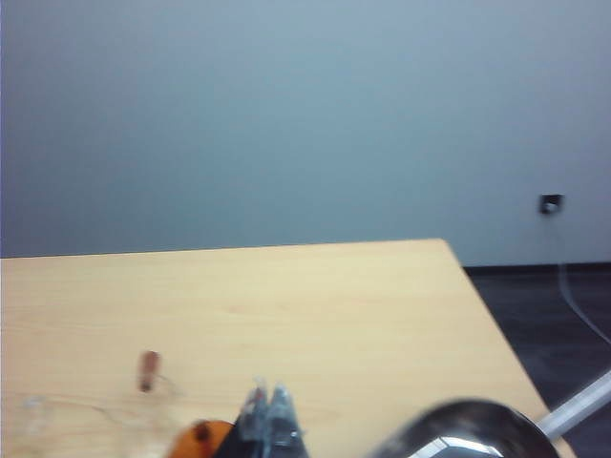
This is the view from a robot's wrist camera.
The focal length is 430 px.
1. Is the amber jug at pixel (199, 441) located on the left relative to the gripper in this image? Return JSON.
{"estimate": true}
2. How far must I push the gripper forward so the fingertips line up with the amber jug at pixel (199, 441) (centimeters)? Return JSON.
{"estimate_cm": 14.2}
